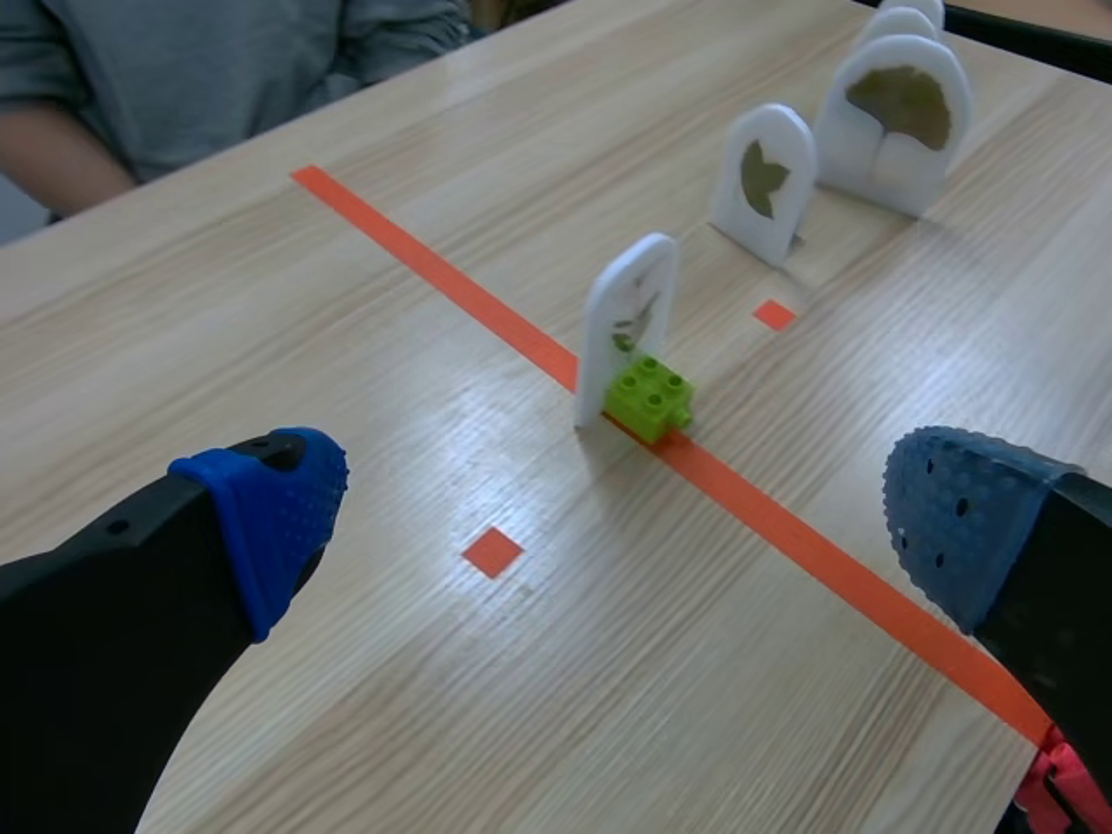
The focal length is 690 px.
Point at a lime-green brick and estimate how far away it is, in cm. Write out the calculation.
Pixel: (650, 395)
Edge pixels: (616, 375), (685, 426)
Size in pixels = √((685 − 616)² + (426 − 375)²) = 86 px
True size ≈ 4.2 cm
Depth = focal length × true size ÷ size in pixels = 690 × 4.2 ÷ 86 = 33.7 cm
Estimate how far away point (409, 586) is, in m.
0.297
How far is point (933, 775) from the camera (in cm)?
24.9
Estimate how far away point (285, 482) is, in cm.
9.5
